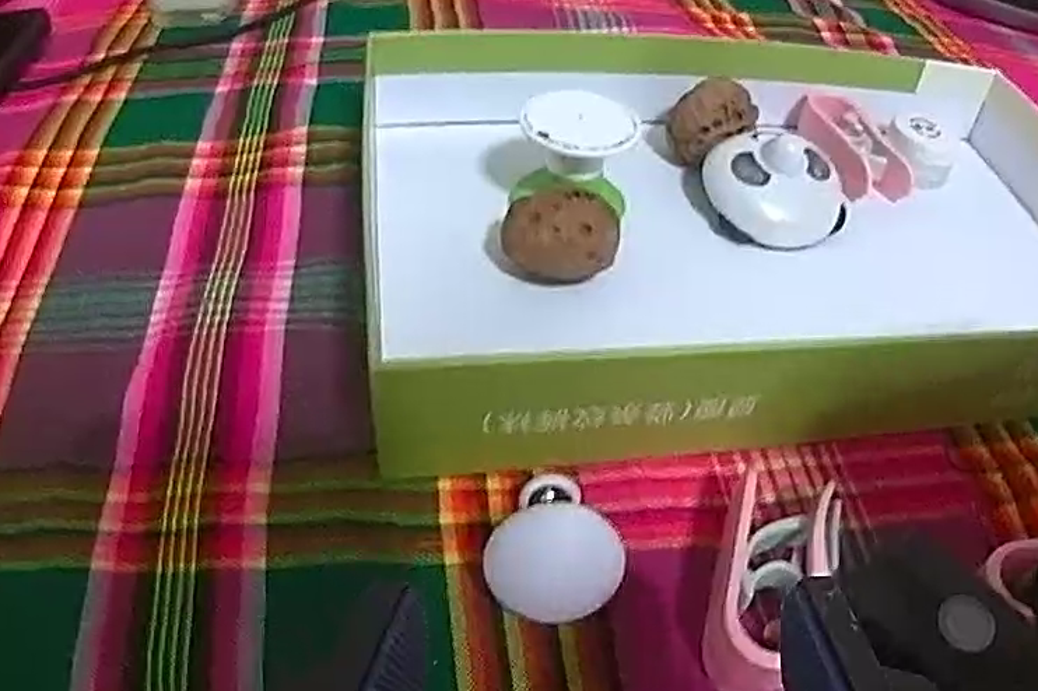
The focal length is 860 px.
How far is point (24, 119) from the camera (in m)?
0.256
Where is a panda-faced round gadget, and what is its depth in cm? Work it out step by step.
Location: (775, 185)
Edges: (747, 132), (799, 250)
Size in the image = √((799 - 747)² + (250 - 132)²) = 129 px
Real size ≈ 3.9 cm
Distance = focal length · real size / size in the image = 860 · 3.9 / 129 = 26.0 cm
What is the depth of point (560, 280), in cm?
22.9
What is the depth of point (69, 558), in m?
0.152
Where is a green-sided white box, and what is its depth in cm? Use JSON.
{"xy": [742, 393], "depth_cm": 18.1}
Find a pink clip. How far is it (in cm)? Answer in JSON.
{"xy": [740, 582], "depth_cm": 15.8}
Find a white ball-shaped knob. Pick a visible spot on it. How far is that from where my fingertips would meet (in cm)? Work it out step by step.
Where the fingertips would meet: at (599, 604), depth ≈ 13.1 cm
White ball-shaped knob: at (551, 567), depth ≈ 14.9 cm
Forward = object depth - fingertip depth = 14.9 - 13.1 = 1.8 cm
Right of the fingertips ≈ -0.8 cm
Down from the fingertips ≈ -0.2 cm
Distance = √(forward² + right² + down²) = √(1.8² + (-0.8)² + (-0.2)²) = 2.0 cm
